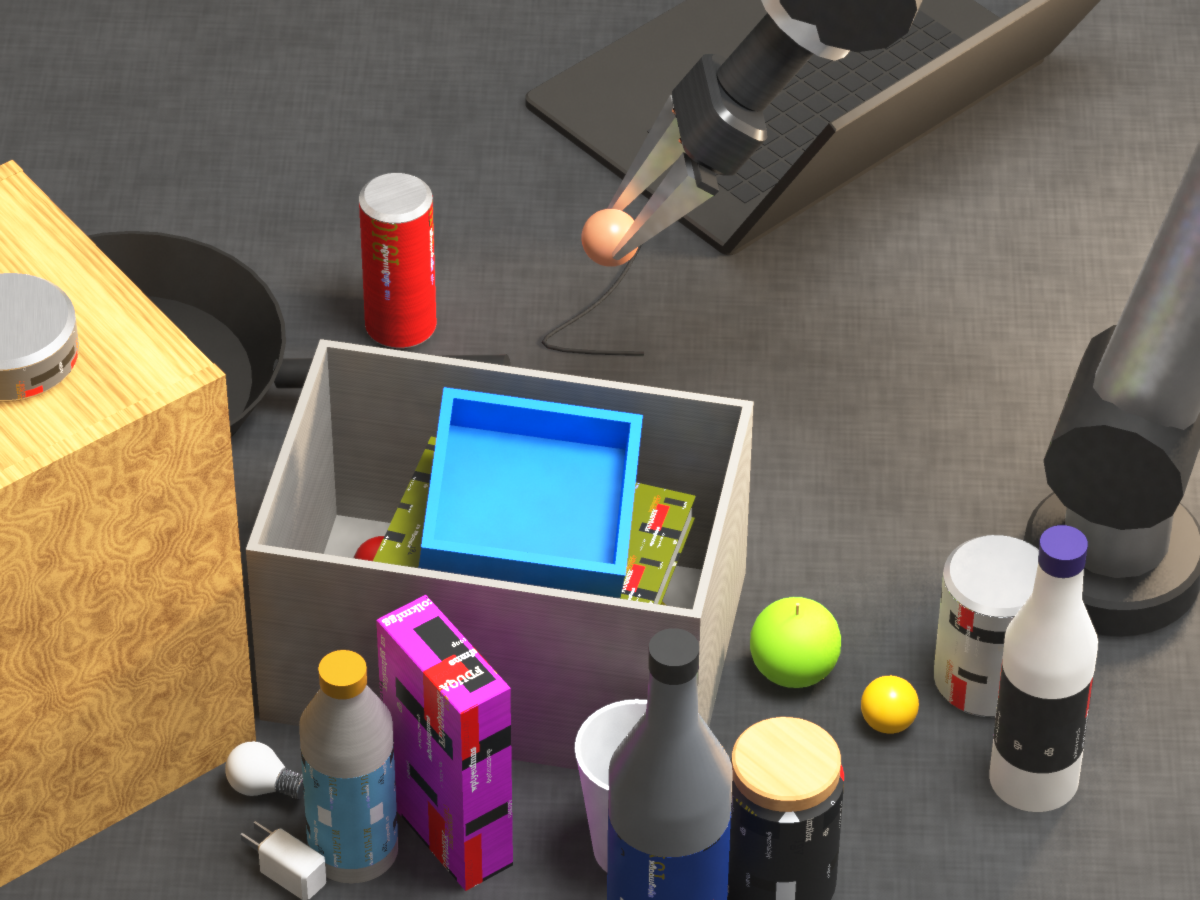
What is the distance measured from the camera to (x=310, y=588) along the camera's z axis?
105.37 inches

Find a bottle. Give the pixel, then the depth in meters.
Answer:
(1046, 682), 2.638 meters

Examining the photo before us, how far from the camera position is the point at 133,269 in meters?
3.063

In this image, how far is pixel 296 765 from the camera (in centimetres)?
275.5

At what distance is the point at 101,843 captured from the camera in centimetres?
270.8

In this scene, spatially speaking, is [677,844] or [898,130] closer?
[677,844]

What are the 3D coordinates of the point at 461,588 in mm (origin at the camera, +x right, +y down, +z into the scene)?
(-89, 89, 2647)

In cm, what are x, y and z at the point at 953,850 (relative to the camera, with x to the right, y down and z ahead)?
(23.4, 26.5, 270.8)

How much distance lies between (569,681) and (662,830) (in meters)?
0.221

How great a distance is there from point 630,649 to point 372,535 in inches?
12.22

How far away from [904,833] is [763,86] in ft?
1.655

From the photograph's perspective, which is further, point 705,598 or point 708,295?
point 708,295

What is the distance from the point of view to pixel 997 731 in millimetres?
2707

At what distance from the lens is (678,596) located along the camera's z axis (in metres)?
2.860

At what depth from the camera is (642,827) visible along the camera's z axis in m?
2.497

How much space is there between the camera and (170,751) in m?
2.711

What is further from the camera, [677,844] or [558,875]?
[558,875]

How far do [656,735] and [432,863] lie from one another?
290mm
